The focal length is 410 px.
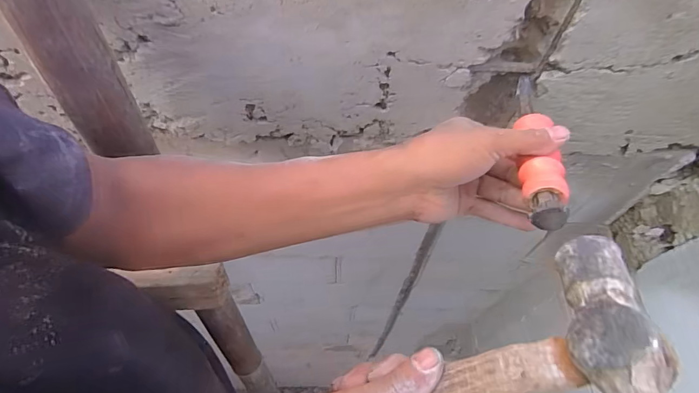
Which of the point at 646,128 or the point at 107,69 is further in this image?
the point at 646,128

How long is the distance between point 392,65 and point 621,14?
0.625ft

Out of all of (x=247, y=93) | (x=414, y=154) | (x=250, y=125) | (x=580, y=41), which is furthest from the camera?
(x=250, y=125)

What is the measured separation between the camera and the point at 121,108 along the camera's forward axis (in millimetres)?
333

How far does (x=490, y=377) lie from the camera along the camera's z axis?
0.227m

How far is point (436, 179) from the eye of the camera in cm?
30.5

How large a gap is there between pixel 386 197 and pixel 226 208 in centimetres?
12.0

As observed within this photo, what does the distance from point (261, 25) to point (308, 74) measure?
6.8cm

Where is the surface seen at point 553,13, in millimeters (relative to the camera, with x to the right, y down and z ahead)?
(174, -157, 351)

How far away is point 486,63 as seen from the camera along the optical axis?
0.397 meters

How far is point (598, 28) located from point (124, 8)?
0.393 meters

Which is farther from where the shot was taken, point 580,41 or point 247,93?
point 247,93

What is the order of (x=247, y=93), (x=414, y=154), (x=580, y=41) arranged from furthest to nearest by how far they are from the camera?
(x=247, y=93), (x=580, y=41), (x=414, y=154)

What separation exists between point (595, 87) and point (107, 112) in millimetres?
450

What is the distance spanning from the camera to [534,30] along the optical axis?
37.8cm

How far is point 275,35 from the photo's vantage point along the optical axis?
1.163ft

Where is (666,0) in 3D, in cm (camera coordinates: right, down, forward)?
(25.0, -15.4, 32.3)

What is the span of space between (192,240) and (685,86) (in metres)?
0.485

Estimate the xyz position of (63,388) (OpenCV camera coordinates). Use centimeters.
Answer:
(-13.7, 9.2, 19.6)

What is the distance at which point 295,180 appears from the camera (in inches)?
12.16

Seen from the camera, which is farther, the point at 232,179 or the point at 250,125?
the point at 250,125

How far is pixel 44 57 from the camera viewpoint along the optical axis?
0.289 meters

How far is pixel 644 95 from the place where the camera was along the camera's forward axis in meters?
0.420
